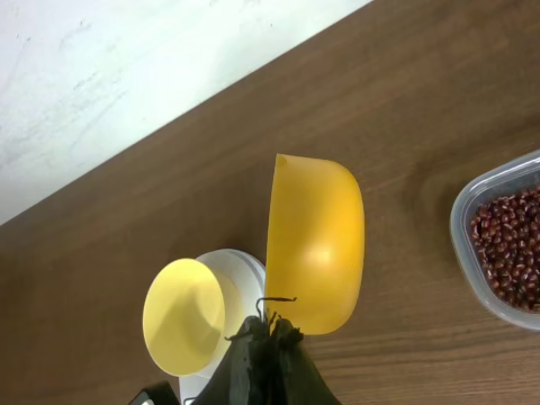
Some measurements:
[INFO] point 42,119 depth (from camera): 56.9 cm
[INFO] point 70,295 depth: 64.8 cm
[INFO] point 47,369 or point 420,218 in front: point 420,218
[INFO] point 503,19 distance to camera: 37.3 cm
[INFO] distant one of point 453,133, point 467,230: point 453,133
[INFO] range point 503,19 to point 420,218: 22.5 cm
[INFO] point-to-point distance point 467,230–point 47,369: 69.3 cm
